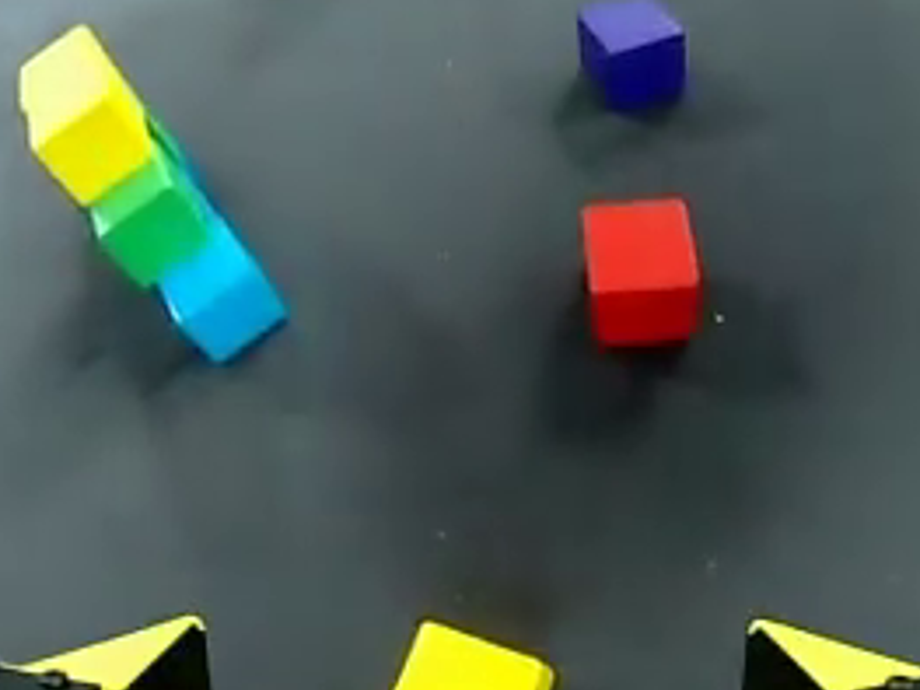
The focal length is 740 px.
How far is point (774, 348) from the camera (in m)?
0.209
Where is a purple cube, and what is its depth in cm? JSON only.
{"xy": [627, 33], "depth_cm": 24.1}
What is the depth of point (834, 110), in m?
0.245
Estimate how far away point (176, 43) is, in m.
0.357
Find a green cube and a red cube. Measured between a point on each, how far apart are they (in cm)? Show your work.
Green cube: pixel (152, 225), depth ≈ 21.4 cm
Red cube: pixel (641, 274), depth ≈ 19.6 cm
Difference across the image ≈ 14.8 cm
Depth difference = 21.4 - 19.6 = 1.8 cm
Distance = √(difference across the image² + depth difference²) = √(14.8² + 1.8²) = 14.9 cm
